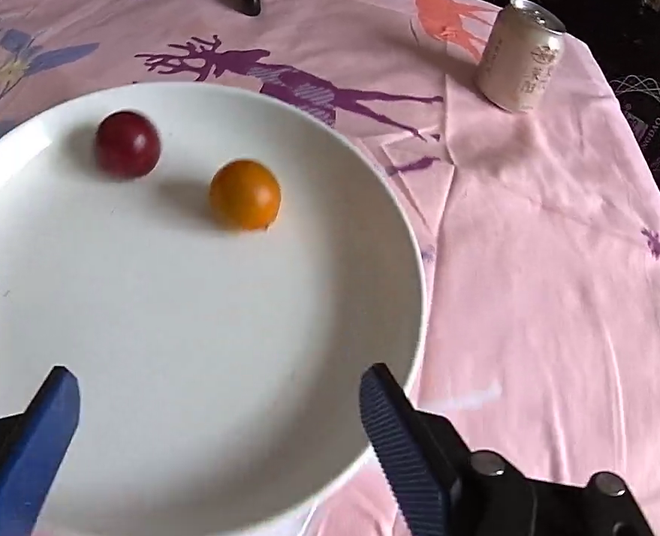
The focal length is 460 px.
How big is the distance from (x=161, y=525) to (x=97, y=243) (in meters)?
0.149

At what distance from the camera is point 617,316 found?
26.6 cm

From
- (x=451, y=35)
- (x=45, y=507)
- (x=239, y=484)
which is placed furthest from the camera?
(x=451, y=35)

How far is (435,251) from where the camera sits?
0.266 metres

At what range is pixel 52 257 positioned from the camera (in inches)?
8.31

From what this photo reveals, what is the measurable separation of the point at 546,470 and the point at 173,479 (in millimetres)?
184

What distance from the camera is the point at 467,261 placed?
266 millimetres

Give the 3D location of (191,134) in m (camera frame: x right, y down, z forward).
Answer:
(-0.082, -0.082, 0.262)

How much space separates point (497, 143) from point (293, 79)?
165mm

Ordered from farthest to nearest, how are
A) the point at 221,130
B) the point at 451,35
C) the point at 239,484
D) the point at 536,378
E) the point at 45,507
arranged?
1. the point at 451,35
2. the point at 221,130
3. the point at 536,378
4. the point at 239,484
5. the point at 45,507

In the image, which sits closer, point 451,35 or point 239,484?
point 239,484

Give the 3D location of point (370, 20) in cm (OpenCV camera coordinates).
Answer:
(5.2, -24.4, 41.7)

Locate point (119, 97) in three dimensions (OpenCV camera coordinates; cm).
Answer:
(-12.5, -10.5, 24.8)

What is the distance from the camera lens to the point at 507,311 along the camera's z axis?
0.254 metres

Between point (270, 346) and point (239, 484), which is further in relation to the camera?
point (270, 346)

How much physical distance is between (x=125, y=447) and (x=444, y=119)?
30.8 cm

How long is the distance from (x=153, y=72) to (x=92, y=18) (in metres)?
0.131

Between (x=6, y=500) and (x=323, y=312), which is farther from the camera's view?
(x=323, y=312)

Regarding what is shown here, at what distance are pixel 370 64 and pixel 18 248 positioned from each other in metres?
0.307

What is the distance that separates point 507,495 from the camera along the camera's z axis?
0.072 m

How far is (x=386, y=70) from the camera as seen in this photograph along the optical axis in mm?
365

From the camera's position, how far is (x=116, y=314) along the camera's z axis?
8.05 inches

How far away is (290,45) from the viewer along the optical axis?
14.34 inches
